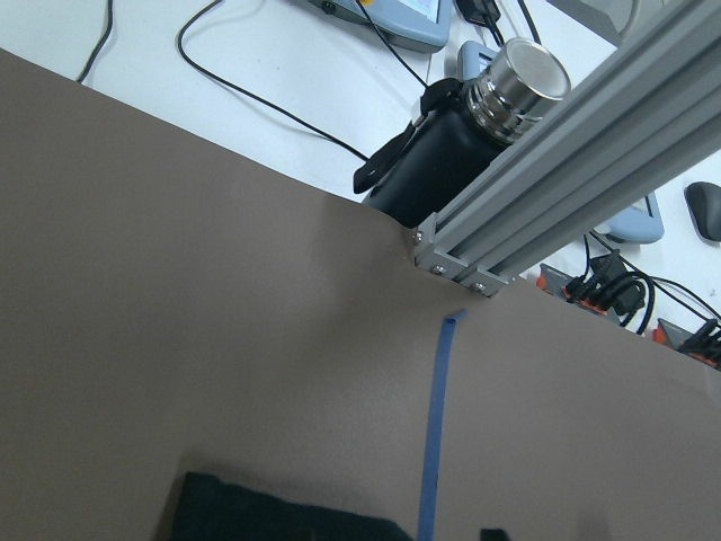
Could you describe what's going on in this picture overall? A brown surface fills most of the view, with a strip of blue tape on it and a grooved metal beam coming in from the upper right. Behind it is a white tabletop holding a black bottle with a silver cap, some blue-grey devices and a number of black cables. Dark shapes poke in along the bottom edge.
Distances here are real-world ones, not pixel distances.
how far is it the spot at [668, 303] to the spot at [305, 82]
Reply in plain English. ~467mm
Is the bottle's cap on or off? The cap is on.
